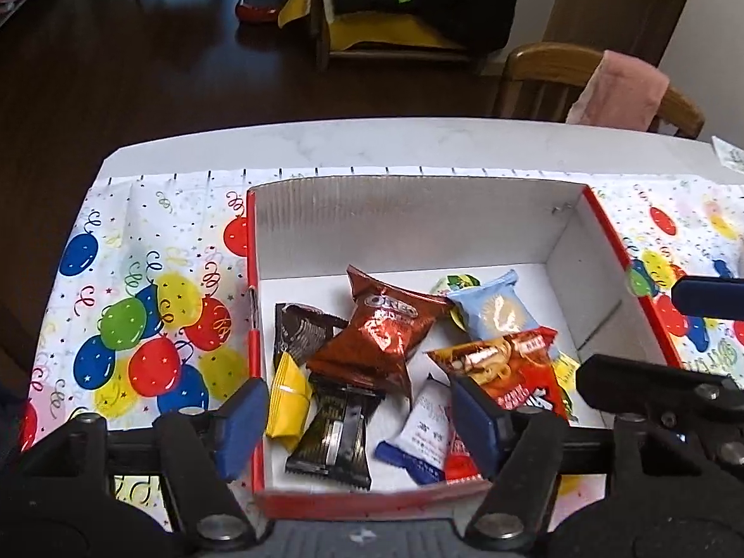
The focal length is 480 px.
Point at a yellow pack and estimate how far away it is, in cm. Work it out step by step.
Pixel: (290, 403)
Edges: (281, 440), (296, 364)
Span in pixels = √((296 − 281)² + (440 − 364)²) = 77 px
True span ≈ 5.1 cm
Distance = focal length × true span ÷ span in pixels = 480 × 5.1 ÷ 77 = 31.8 cm
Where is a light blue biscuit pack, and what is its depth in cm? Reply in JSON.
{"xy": [496, 307], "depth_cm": 34.8}
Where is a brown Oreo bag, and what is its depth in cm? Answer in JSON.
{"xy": [379, 337], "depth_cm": 32.4}
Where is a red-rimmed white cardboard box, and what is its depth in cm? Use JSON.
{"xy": [598, 216], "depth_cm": 35.1}
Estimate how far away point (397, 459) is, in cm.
31.4
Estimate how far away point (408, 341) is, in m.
0.328
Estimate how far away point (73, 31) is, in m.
2.213
